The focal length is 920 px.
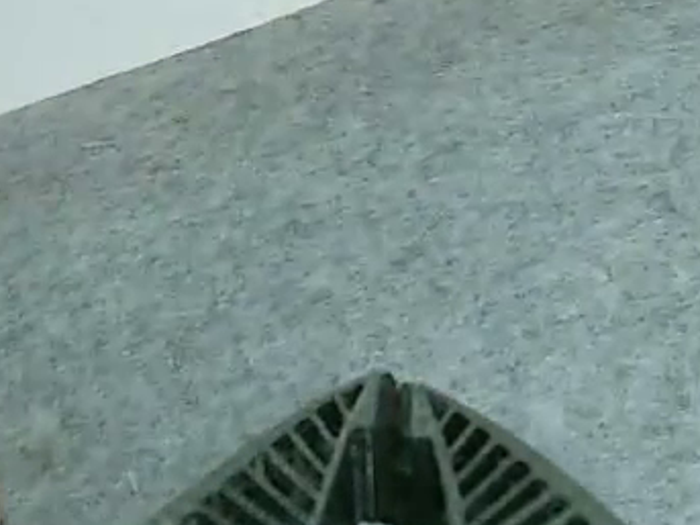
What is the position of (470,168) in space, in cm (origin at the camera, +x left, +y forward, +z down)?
(-4.4, 33.7, -3.5)

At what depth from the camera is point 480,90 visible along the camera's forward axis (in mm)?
374

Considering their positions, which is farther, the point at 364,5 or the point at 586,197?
the point at 364,5

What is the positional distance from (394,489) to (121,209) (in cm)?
27.2

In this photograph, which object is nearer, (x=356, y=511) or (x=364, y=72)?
(x=356, y=511)

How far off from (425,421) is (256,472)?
23mm

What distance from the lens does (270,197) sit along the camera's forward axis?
354mm

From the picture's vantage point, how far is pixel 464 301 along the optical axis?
0.288 metres

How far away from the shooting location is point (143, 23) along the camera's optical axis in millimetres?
447

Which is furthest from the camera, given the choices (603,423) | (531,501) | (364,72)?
(364,72)

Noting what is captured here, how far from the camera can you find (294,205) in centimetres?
34.7

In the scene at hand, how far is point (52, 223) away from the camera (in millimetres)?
375

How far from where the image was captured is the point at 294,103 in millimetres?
400

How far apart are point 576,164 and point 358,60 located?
0.434 feet

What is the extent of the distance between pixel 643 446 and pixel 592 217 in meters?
0.094

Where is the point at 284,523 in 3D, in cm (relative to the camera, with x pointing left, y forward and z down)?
(0.7, 10.2, 2.8)

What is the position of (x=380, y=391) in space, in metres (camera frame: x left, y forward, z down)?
(-0.004, 0.128, 0.018)

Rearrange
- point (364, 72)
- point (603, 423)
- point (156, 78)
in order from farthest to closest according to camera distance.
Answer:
point (156, 78)
point (364, 72)
point (603, 423)

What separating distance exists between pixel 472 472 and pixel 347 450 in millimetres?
18

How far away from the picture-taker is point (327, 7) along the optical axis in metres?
0.460

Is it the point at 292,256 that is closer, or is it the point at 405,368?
the point at 405,368

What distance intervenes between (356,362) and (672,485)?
101mm

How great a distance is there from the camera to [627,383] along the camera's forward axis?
0.247 m
